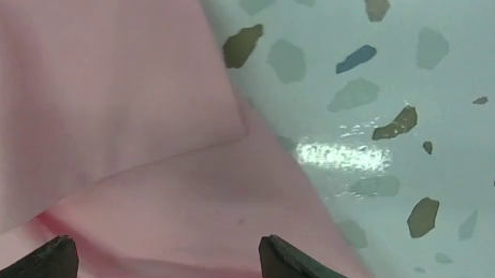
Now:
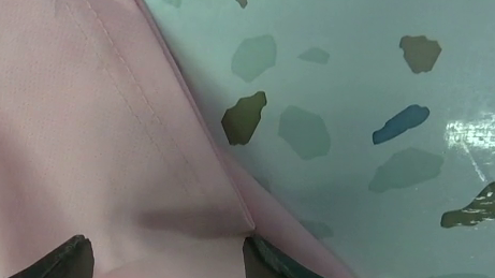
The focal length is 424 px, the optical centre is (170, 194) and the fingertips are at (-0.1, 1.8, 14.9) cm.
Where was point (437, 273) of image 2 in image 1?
[365, 176]
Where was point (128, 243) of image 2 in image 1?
[125, 148]
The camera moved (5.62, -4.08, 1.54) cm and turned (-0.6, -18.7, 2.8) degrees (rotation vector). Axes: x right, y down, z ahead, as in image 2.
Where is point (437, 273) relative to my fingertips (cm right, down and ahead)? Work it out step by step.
In image 1: (365, 176)
Lens distortion: small
Corrected for the turn = (365, 176) rotated by (0.6, 18.7, -2.8) degrees = (569, 151)
Shift in x = 569 - 437 = 132 px
Pixels from centre = 569 - 170 = 399 px
Depth = (focal length · move right - pixels from centre · move ahead) / shift = (424 · 5.62 - 399 · 1.54) / 132 = (2382.88 - 614.46) / 132 = 1768.42 / 132 = 13.4 cm
Right of the camera ≈ 8.6 cm
Down from the camera ≈ 2.5 cm
From the fingertips = (right, down, depth) - fingertips = (8.6, 2.5, 13.4) - (-0.1, 1.8, 14.9) = (8.7, 0.7, -1.5) cm
Would closing now pinch that exact spot? no
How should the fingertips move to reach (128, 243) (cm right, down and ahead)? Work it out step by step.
In image 1: (125, 148)
Lens distortion: small
Corrected for the turn = (125, 148) rotated by (0.6, 18.7, -2.8) degrees = (263, 141)
Shift in x = 263 - 128 = 135 px
Pixels from centre = 263 - 170 = 93 px
Depth = (focal length · move right - pixels from centre · move ahead) / shift = (424 · 5.62 - 93 · 1.54) / 135 = (2382.88 - 143.22) / 135 = 2239.66 / 135 = 16.6 cm
Right of the camera = (x - centre x) · depth / focal length = (128 - 170) · 16.6 / 424 = -1.6 cm
Down from the camera = (y - centre y) · depth / focal length = (243 - 194) · 16.6 / 424 = 1.9 cm
From the fingertips = (right, down, depth) - fingertips = (-1.6, 1.9, 16.6) - (-0.1, 1.8, 14.9) = (-1.5, 0.1, 1.7) cm
Would closing now pinch that exact spot? maybe
